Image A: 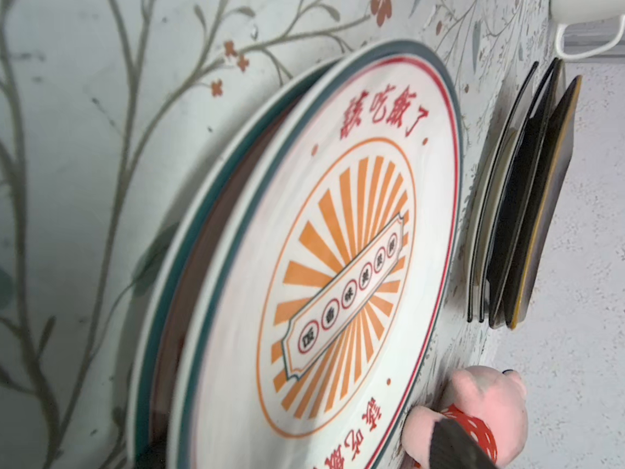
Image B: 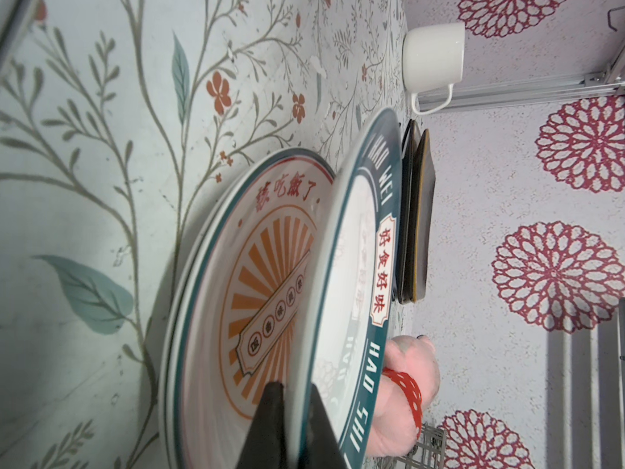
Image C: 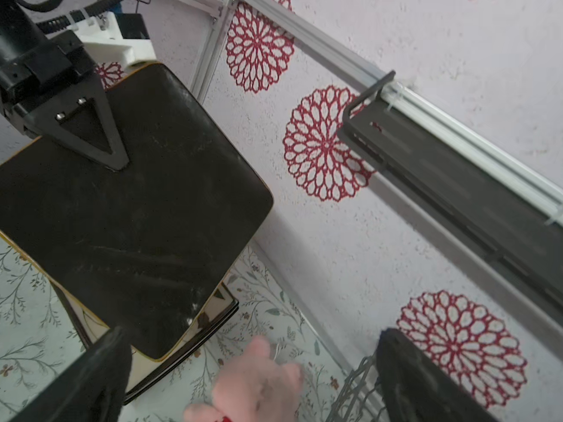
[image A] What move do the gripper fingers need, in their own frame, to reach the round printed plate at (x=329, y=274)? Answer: Go 6 mm to the right, 13 mm up and 51 mm forward.
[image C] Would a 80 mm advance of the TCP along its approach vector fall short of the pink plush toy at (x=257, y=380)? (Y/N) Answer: Y
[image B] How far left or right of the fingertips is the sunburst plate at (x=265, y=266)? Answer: Roughly 12 mm to the left.
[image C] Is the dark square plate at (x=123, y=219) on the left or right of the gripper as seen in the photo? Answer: Looks like left.
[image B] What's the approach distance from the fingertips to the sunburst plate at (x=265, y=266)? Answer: 71 mm or so.
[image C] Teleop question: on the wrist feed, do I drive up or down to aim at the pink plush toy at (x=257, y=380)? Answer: Move the hand down.
